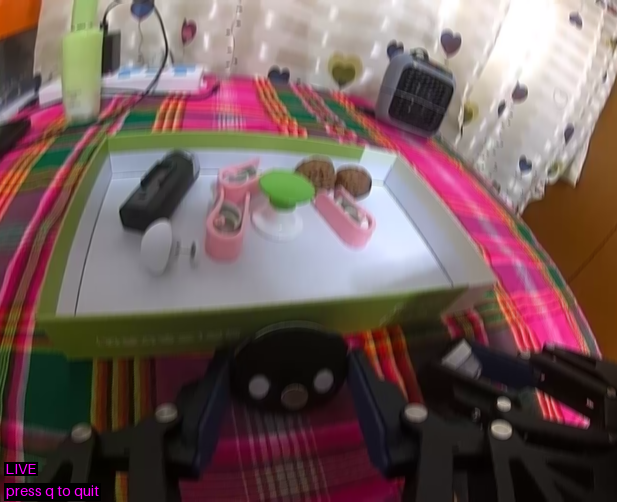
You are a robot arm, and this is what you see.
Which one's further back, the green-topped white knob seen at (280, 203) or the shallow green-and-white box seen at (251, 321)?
green-topped white knob
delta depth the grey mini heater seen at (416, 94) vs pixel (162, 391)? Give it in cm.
28.4
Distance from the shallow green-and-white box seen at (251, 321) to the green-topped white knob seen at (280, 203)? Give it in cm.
8.1
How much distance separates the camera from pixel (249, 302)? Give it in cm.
14.4
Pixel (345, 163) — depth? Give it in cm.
24.2
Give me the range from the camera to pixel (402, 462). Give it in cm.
5.9
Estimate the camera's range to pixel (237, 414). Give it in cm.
10.5
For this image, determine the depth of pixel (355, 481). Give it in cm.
9.6
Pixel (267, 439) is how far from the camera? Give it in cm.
10.1
